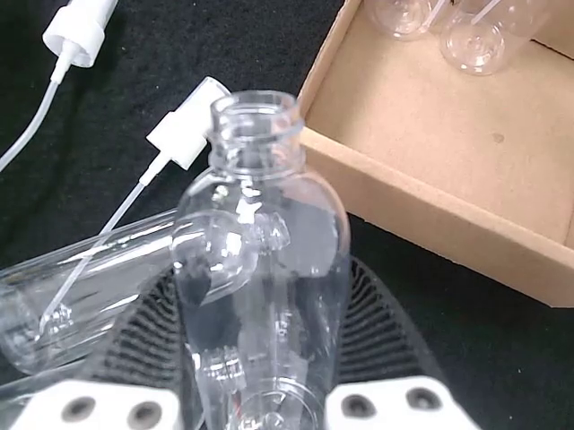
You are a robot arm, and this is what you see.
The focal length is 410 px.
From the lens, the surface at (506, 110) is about 22.0 cm away.
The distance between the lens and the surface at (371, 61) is 21.9 cm.
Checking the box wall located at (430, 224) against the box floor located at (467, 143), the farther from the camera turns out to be the box floor.
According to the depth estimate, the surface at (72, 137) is 19.2 cm from the camera.
